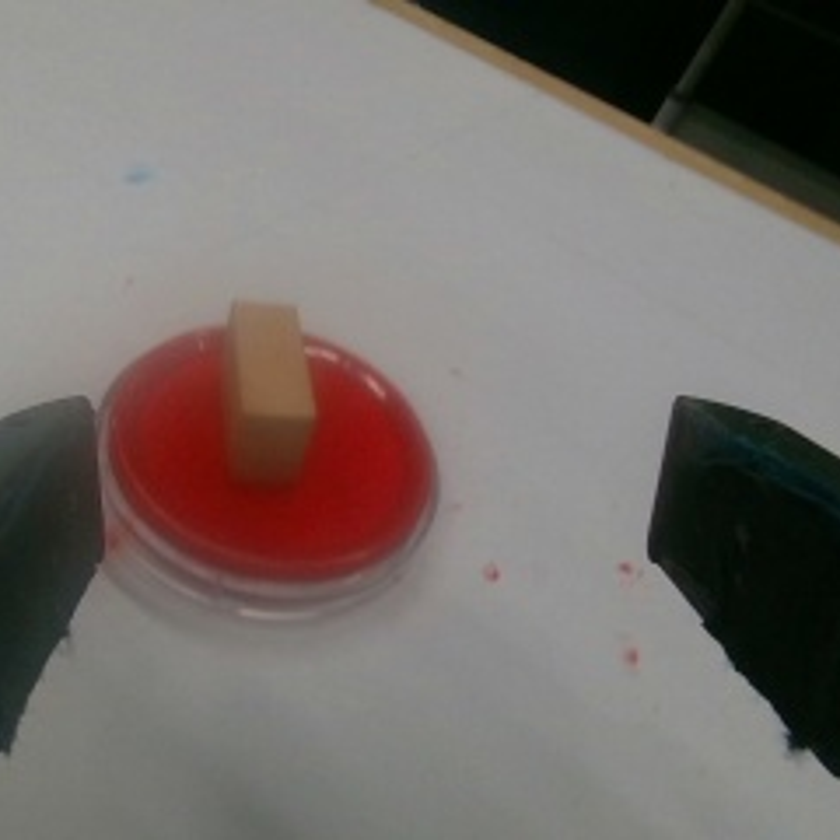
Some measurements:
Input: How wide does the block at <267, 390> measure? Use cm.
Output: ~1.7cm.
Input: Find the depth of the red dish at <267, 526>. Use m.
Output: ~0.157m.
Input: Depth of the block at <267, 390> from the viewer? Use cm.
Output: ~15.1cm.
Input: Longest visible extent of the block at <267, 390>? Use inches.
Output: ~1.6in.
